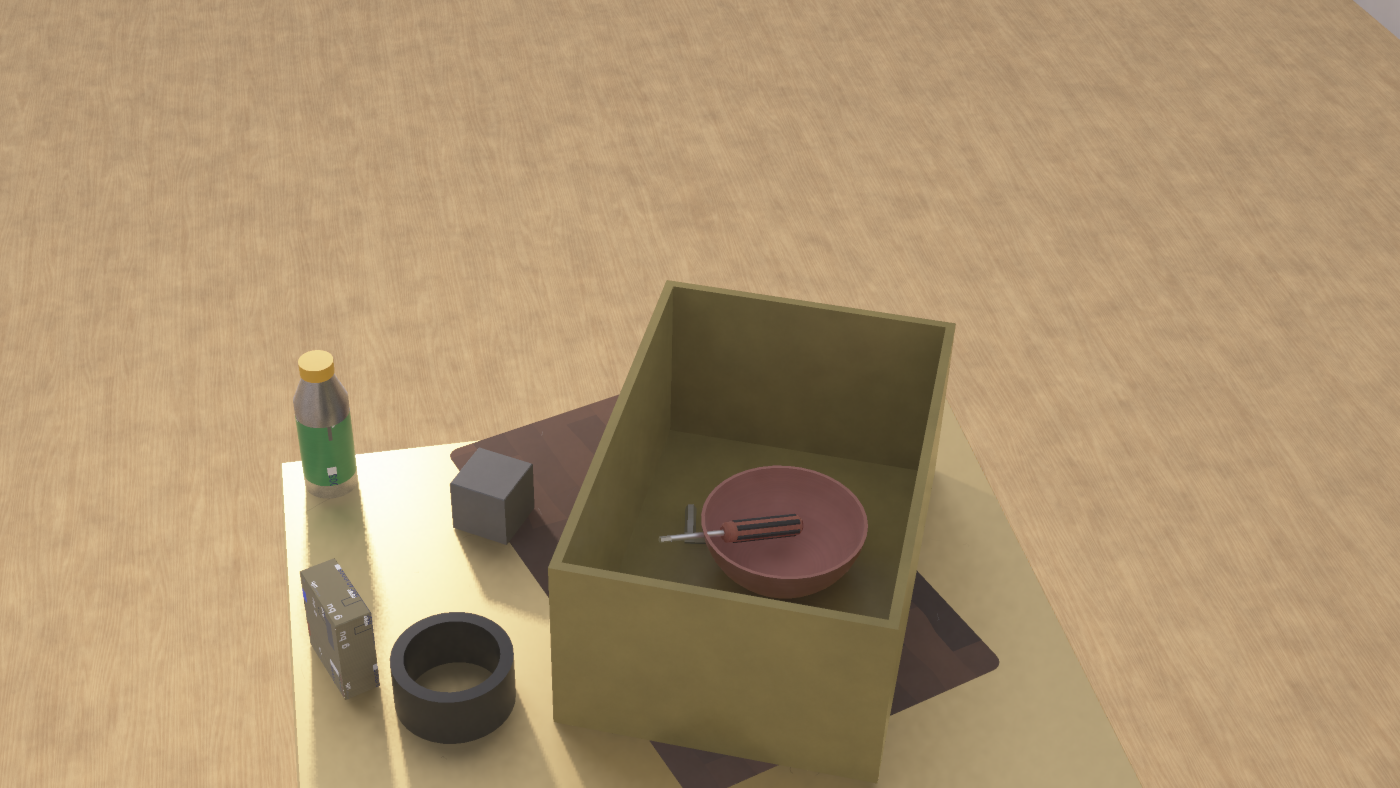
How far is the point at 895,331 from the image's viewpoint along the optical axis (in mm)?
1608

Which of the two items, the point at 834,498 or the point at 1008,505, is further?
the point at 1008,505

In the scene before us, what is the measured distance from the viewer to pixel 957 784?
141.5cm

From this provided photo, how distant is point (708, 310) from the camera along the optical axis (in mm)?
1638

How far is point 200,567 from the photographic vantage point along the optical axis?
108.58 inches

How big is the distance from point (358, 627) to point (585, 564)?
7.21 inches

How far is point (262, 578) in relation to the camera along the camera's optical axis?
2.743m

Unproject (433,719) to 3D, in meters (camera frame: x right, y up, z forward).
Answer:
(-0.207, -0.252, 1.417)

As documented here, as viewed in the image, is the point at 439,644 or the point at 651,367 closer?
the point at 439,644

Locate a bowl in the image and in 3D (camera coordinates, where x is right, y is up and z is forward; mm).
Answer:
[786, 556], at (76, -142, 1598)

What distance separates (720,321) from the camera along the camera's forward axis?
1643mm

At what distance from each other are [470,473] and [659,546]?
7.00 inches

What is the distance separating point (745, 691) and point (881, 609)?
21.6 centimetres

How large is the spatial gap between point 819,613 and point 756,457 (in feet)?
1.322

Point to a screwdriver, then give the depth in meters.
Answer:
(749, 529), 1.564 meters

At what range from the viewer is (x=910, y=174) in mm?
3687

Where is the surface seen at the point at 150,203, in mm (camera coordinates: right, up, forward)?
(-1061, 368, 3530)

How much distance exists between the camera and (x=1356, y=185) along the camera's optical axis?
12.140 feet

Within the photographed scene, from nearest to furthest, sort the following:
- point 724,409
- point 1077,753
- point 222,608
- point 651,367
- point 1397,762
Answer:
point 1077,753, point 651,367, point 724,409, point 1397,762, point 222,608
